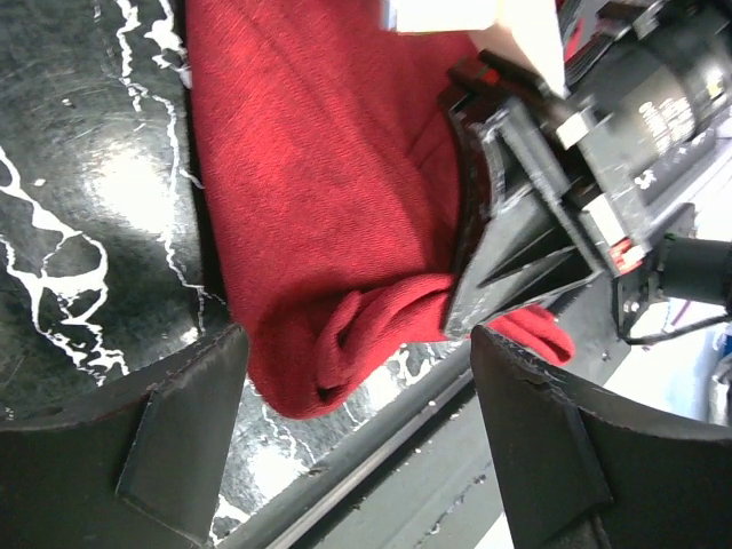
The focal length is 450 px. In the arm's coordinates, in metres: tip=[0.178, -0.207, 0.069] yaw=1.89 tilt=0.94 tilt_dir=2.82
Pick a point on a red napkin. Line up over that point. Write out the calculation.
Red napkin: at (326, 151)
Where the gripper would land: (297, 313)
Gap right in the picture ≈ 0.019 m
Gap up in the picture ≈ 0.065 m
Picture right, in the arm's axes = (cos(yaw), sin(yaw)) = (cos(1.89), sin(1.89)) = (-0.314, 0.949)
Picture up, in the arm's axes = (-sin(yaw), cos(yaw)) = (-0.949, -0.314)
Move = gap right * picture right + gap up * picture up = 0.019 * (-0.314, 0.949) + 0.065 * (-0.949, -0.314) = (-0.068, -0.002) m
Goal = tip + move = (0.178, -0.207) + (-0.068, -0.002) = (0.110, -0.209) m
Length of the move = sqrt((-0.068)^2 + (-0.002)^2) = 0.068 m
Lined up already (within 0.02 m)? 0.068 >= 0.02, so no
